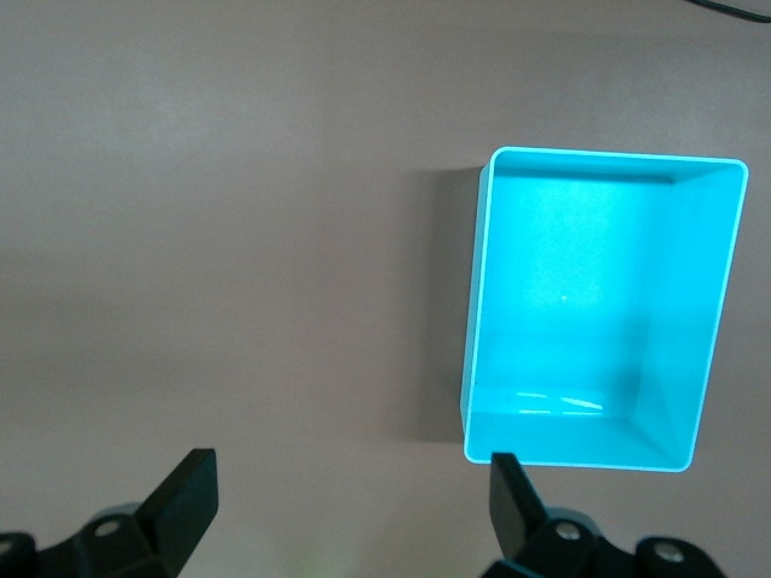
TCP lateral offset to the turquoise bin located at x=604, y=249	0.244 metres right
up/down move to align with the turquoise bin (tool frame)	0.065 metres up
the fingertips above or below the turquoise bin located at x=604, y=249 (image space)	below
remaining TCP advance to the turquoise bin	0.340 metres
